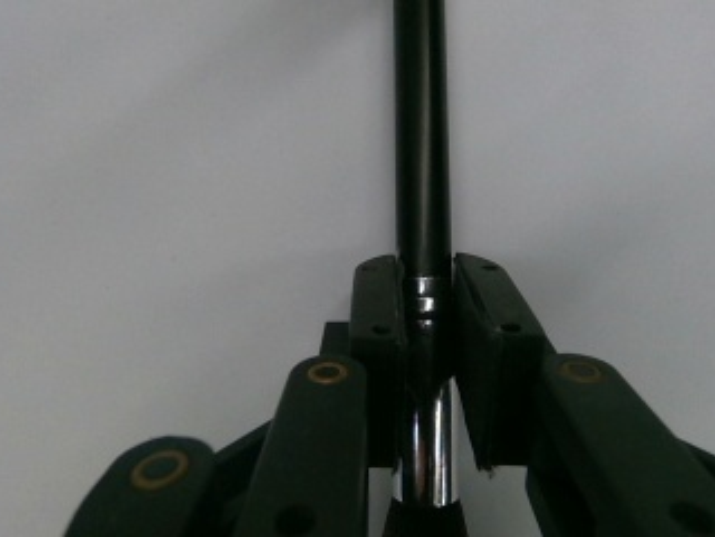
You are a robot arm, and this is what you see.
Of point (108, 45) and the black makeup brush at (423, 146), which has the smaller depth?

the black makeup brush at (423, 146)

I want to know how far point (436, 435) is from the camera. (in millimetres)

86 mm

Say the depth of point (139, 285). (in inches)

4.5 in

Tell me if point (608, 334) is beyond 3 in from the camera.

yes

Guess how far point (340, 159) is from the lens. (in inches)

4.5 in

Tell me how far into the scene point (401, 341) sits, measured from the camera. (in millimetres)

73 mm

